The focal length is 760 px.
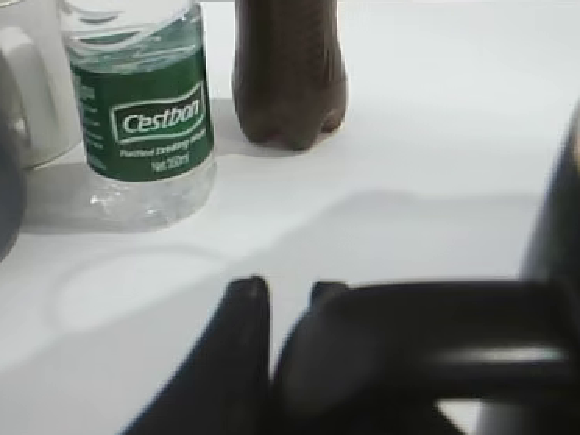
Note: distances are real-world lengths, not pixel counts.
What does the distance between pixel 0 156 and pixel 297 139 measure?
5.73 inches

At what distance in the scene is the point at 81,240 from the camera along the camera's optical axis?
341 millimetres

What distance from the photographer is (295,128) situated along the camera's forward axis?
38.5 cm

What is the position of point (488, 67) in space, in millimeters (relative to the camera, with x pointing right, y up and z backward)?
(121, 91, -465)

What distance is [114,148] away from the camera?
321 millimetres

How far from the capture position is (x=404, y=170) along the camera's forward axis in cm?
37.9

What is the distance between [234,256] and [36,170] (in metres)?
0.126

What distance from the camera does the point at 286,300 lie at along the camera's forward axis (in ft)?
1.010

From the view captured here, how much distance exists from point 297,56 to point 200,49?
0.204 feet

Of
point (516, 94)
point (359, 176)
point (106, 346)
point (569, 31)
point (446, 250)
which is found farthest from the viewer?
point (569, 31)

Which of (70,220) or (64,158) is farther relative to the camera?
(64,158)

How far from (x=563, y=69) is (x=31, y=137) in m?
0.308

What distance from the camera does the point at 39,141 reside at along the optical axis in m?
0.366

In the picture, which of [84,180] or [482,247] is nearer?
[482,247]

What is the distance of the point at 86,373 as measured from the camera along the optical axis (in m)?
0.282

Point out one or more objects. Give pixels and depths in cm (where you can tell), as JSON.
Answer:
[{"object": "green-label water bottle", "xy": [139, 95]}, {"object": "dark bottle", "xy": [286, 47], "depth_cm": 36.3}]

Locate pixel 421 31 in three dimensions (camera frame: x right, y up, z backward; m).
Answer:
(0.090, 0.126, -0.513)

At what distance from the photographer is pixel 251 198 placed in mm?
363
